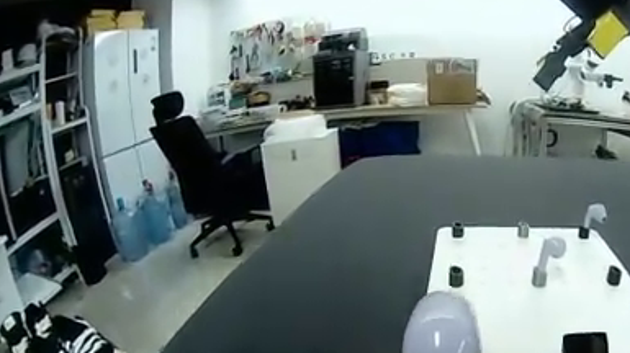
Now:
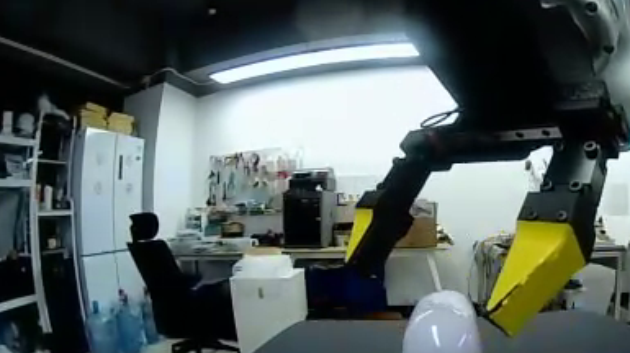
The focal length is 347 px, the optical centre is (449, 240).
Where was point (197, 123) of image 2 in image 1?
[213, 3]
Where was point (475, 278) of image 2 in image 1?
[511, 140]
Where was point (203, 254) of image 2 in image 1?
[229, 127]
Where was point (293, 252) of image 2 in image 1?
[325, 113]
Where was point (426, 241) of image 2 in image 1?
[465, 97]
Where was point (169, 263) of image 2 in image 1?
[197, 138]
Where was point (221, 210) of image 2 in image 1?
[245, 82]
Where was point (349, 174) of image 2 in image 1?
[381, 34]
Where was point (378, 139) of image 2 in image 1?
[411, 0]
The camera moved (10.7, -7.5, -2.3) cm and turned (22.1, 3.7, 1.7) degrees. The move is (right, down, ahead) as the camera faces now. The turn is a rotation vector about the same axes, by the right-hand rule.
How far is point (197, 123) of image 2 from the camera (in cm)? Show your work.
In image 1: (213, 3)
Lens distortion: too large to triangulate
Estimated depth ≈ 305.2 cm
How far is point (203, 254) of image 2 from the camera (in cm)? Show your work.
In image 1: (229, 127)
Lens distortion: too large to triangulate
Estimated depth ≈ 243.1 cm
